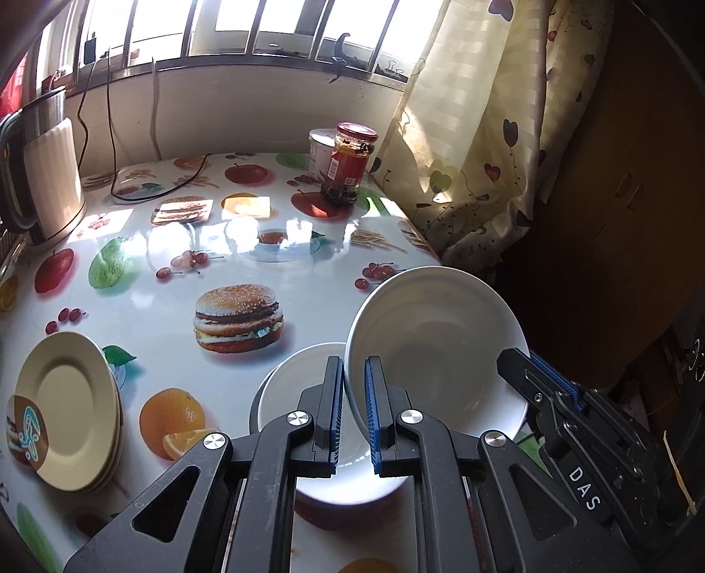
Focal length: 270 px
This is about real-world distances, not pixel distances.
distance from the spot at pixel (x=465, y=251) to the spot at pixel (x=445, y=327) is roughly 484 mm
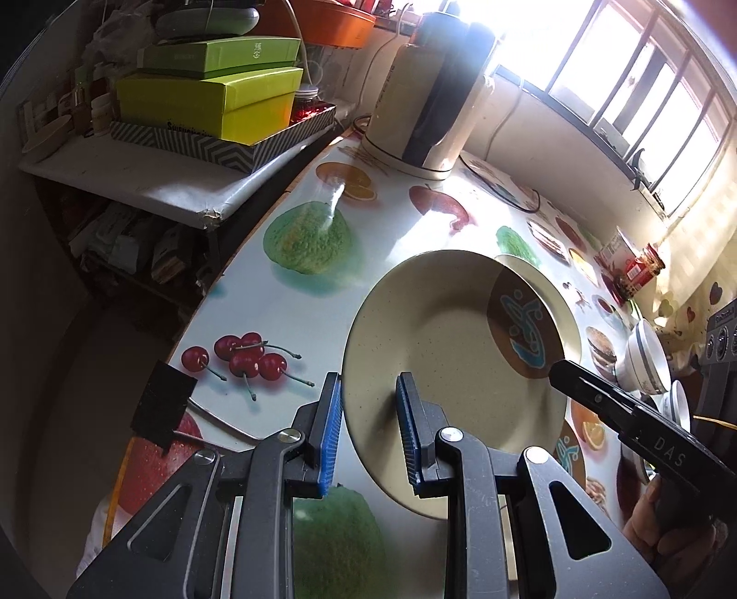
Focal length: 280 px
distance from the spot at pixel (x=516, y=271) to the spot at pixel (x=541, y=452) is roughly 261 mm
